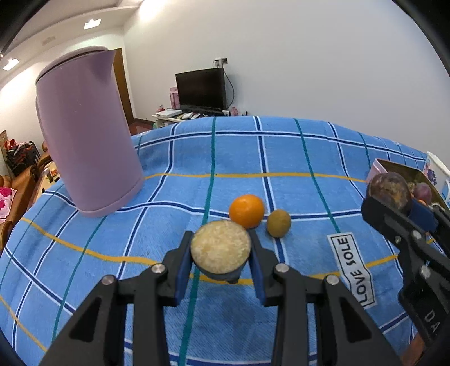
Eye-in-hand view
Question: If an editor dragged the two together until they overlapped, respecting occlusion by depth, which of the small brownish-green fruit near (278, 223) or the cut half fruit near (220, 247) would get covered?
Answer: the small brownish-green fruit

Question: As a shutter curtain closes across the frame starting from the right, which is hidden last, the lilac kettle near (87, 135) or the small brownish-green fruit near (278, 223)?
Answer: the lilac kettle

Question: If a sideways scanning beam hits the cut half fruit near (220, 247) after the lilac kettle near (87, 135), is it travelling toward the right or left?
Answer: right

